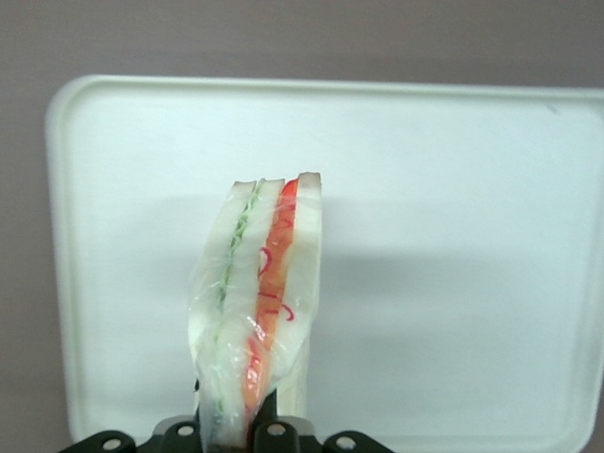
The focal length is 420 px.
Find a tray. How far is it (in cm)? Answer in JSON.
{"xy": [487, 215], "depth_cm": 28.4}
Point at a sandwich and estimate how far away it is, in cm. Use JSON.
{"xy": [256, 312], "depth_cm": 13.6}
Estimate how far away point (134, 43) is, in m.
0.260
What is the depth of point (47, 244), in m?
0.281
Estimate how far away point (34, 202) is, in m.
0.275
